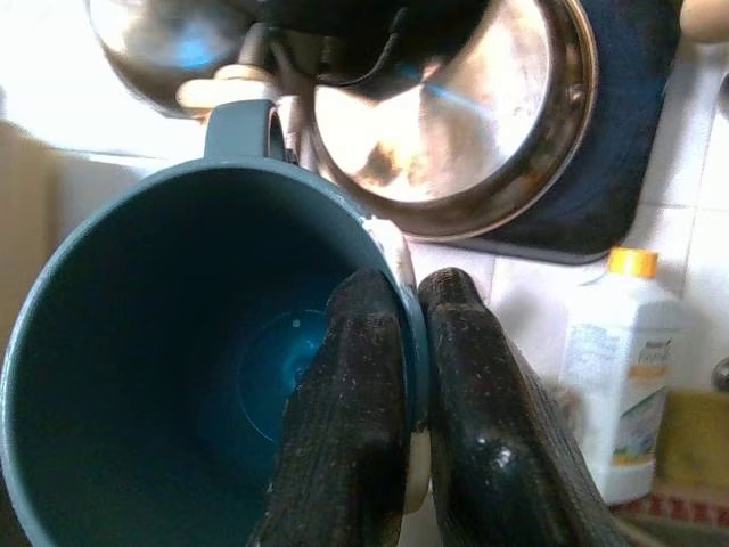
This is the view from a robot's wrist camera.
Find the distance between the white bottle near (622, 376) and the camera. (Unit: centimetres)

It's 38.8 centimetres away.

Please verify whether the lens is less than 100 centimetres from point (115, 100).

yes

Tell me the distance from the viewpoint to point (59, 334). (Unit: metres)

About 0.093 metres.

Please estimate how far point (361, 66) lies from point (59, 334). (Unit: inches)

15.0 inches or so.

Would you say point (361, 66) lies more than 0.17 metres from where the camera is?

yes

